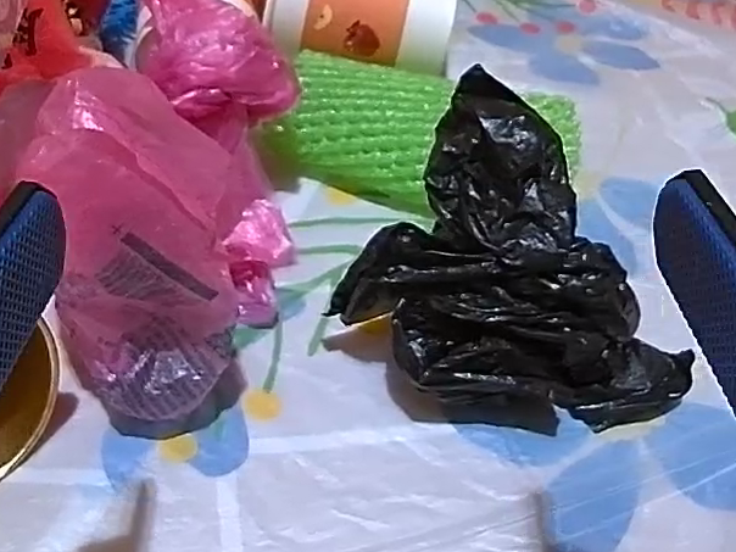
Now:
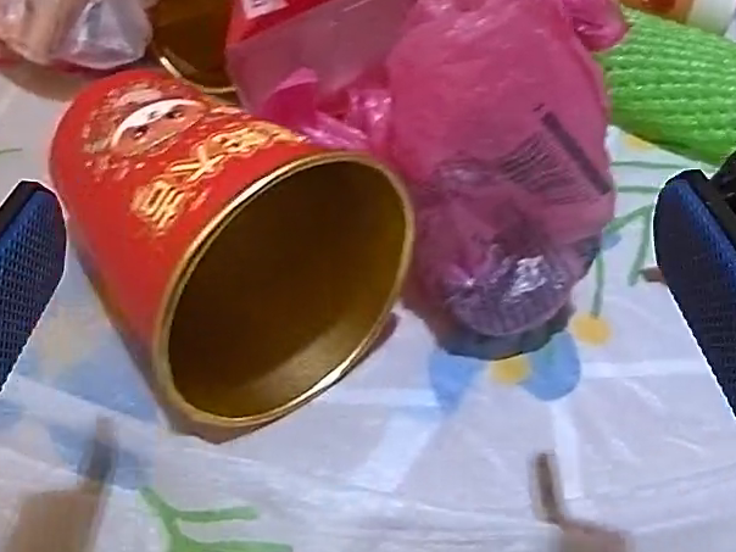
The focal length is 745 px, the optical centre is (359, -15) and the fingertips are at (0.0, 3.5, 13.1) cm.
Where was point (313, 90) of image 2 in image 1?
out of view
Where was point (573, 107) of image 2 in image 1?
[154, 225]
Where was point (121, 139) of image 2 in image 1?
out of view
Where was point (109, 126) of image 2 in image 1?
out of view
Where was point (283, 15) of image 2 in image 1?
out of view
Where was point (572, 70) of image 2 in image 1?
[147, 189]
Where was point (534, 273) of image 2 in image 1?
[172, 366]
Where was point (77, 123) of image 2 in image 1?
out of view
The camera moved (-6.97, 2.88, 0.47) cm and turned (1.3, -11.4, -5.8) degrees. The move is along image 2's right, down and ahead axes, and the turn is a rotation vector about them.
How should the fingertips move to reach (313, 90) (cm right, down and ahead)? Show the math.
Match in image 1: out of view, so can't triangulate
Depth by eye ≈ 22.7 cm
Right of the camera = (x − centre x) × depth ÷ focal length = (313 − 359) × 22.7 ÷ 745 = -1.4 cm
Down from the camera = (y − centre y) × depth ÷ focal length = (90 − (-15)) × 22.7 ÷ 745 = 3.2 cm
From the fingertips = (right, down, depth) − fingertips = (-1.4, 3.2, 22.7) − (0.0, 3.5, 13.1) = (-1.4, -0.3, 9.6) cm
Between the fingers? no
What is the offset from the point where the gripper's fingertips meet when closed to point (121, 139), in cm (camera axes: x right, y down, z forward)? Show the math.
Match in image 1: out of view, so can't triangulate
Depth by eye ≈ 17.1 cm
Right of the camera ≈ -5.8 cm
Down from the camera ≈ 3.7 cm
From the fingertips = (right, down, depth) − fingertips = (-5.8, 3.7, 17.1) − (0.0, 3.5, 13.1) = (-5.8, 0.2, 4.0) cm
Between the fingers? no
